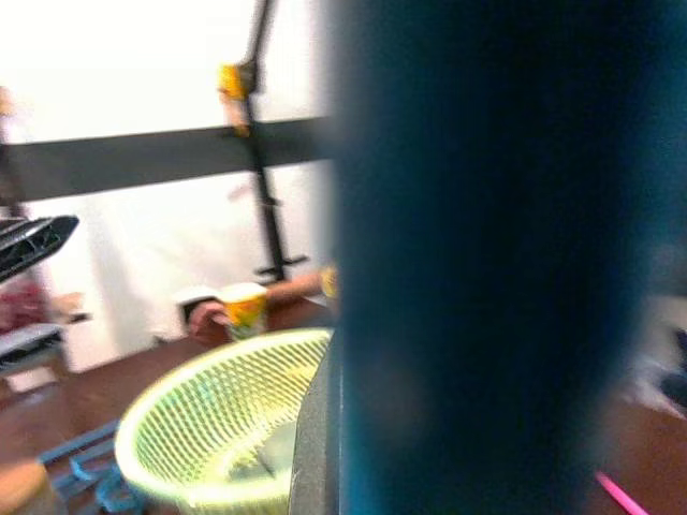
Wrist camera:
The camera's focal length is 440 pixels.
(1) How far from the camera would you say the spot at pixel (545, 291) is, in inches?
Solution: I'd say 2.7 in.
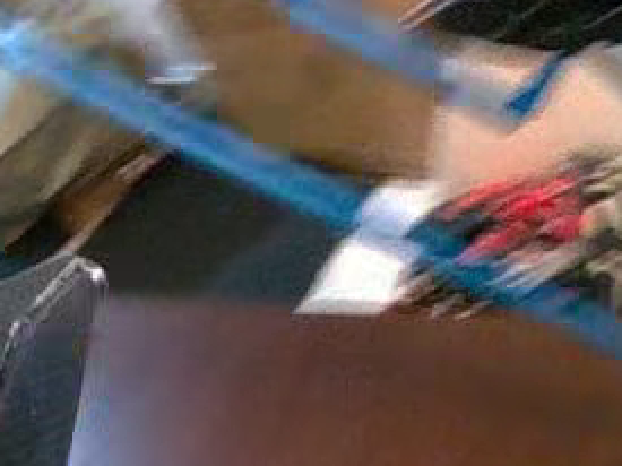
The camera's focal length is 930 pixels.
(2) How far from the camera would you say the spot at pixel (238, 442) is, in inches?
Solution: I'd say 17.9 in.
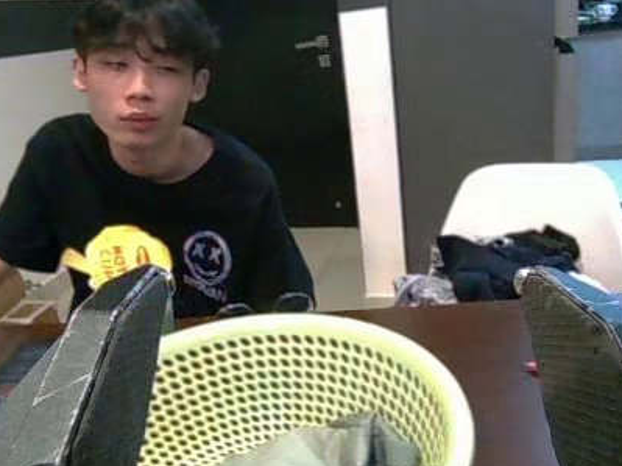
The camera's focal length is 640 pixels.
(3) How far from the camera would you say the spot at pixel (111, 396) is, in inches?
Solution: I'd say 3.1 in.
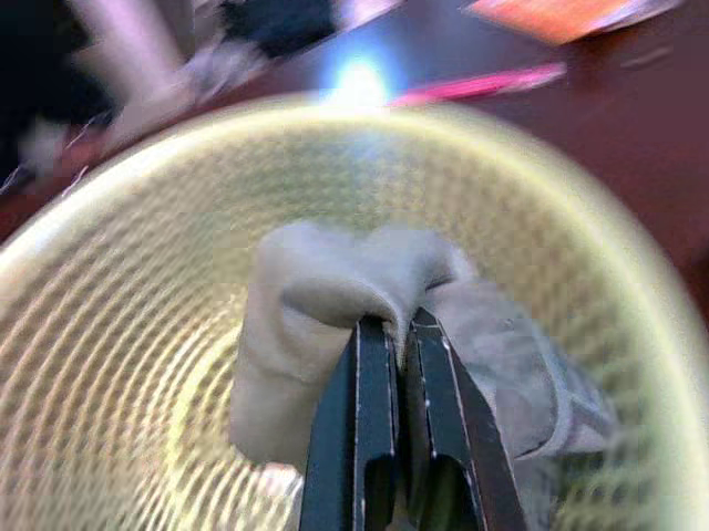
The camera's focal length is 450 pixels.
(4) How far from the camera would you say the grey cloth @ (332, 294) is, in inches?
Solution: I'd say 4.1 in.
